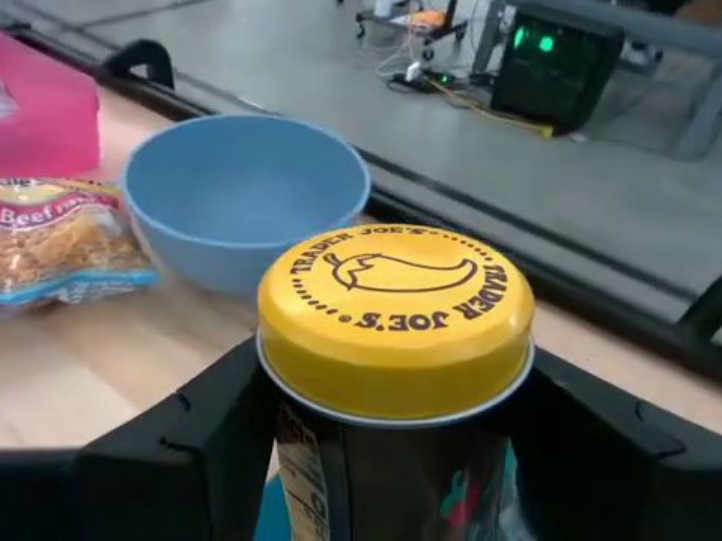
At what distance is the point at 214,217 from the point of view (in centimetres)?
35.5

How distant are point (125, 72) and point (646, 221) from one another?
2.152 metres

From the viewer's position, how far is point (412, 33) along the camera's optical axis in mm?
3211

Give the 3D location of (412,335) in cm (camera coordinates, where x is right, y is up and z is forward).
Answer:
(0.7, -0.9, 7.1)

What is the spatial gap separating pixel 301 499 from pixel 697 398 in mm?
314

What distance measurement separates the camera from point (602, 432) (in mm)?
68

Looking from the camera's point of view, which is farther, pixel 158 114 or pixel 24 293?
pixel 158 114

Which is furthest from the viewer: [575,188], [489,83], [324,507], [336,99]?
[489,83]

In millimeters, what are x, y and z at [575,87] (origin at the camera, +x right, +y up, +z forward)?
(1087, 928, 2516)

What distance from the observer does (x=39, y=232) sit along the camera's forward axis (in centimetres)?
27.6

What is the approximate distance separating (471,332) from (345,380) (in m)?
0.020

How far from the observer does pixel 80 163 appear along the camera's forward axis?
38.7 cm

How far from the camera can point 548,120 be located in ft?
8.737

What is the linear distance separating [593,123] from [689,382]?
2799mm

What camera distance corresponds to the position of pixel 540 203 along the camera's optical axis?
2.104 meters

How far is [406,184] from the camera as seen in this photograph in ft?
6.878

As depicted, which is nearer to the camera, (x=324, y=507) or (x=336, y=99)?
(x=324, y=507)

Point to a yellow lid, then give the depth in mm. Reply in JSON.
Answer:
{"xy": [394, 319], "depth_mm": 74}
